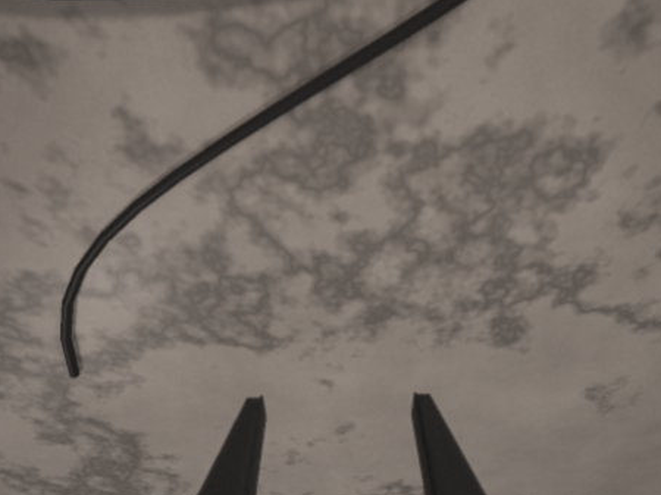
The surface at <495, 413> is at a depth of 26 centimeters.
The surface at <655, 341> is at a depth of 22 centimeters.
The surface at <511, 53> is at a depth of 13 centimeters.
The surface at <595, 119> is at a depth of 15 centimeters.
